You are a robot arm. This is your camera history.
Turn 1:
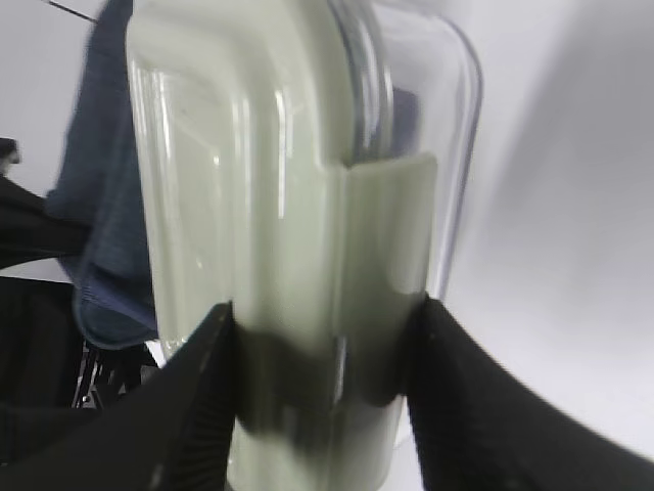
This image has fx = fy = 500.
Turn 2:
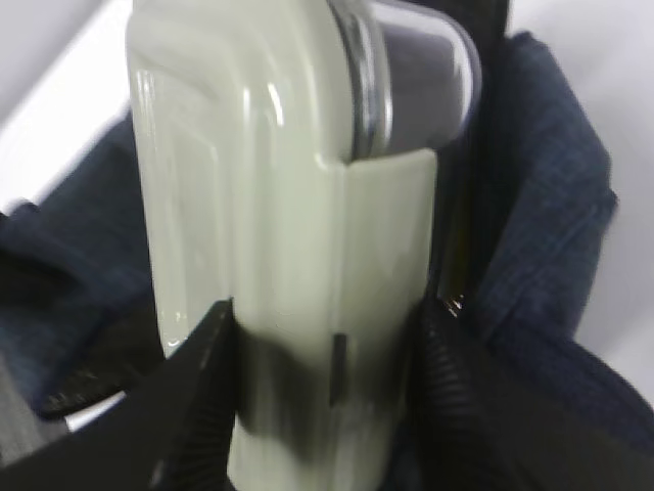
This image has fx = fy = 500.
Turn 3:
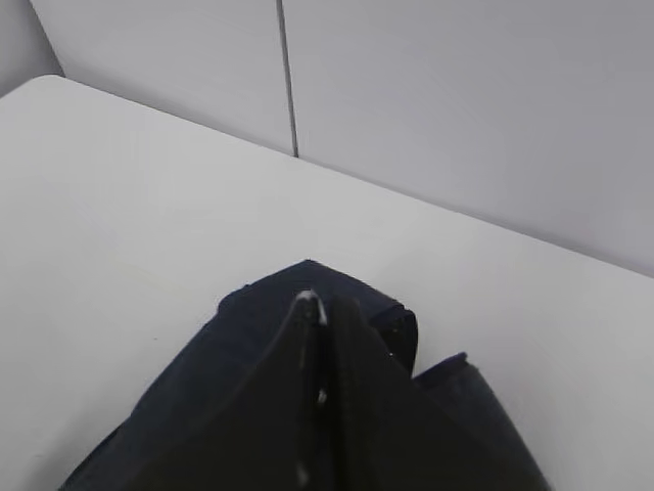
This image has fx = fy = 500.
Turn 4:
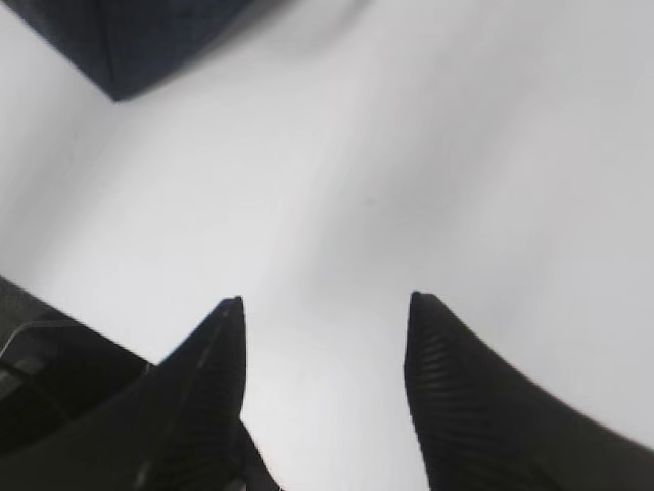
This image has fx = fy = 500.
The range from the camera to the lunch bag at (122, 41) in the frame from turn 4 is 27.0cm.
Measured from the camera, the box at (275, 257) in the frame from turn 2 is 9.4cm away.
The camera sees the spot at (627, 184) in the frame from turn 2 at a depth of 24.3cm.
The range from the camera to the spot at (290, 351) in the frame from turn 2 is 9.7cm.
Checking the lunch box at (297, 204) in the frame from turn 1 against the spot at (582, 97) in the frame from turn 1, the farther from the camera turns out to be the spot at (582, 97) in the frame from turn 1.
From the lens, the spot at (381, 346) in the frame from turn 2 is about 9.7cm away.
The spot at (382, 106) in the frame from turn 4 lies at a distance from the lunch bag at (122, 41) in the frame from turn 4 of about 15.2cm.
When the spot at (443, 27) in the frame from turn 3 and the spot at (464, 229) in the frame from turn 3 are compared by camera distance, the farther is the spot at (464, 229) in the frame from turn 3.
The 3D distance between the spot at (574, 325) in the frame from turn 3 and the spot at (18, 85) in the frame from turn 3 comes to 71.9cm.
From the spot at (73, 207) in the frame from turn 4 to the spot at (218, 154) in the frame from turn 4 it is 9.2cm.
